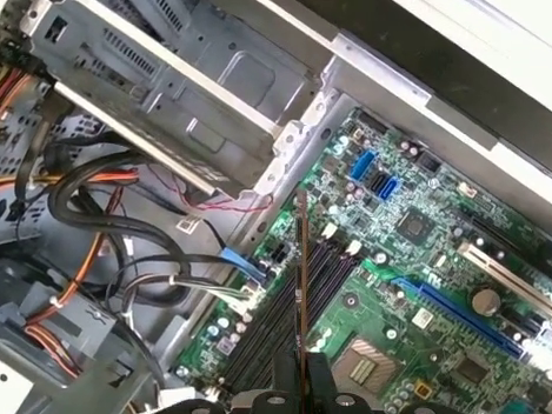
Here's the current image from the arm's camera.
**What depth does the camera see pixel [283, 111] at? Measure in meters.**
0.354 m

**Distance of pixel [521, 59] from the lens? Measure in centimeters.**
35.1 cm

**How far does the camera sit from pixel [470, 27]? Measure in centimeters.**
35.1 cm

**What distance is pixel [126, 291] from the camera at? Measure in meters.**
0.303 m

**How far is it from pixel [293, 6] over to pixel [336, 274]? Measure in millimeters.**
202 mm

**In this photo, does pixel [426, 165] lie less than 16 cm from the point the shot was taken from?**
no

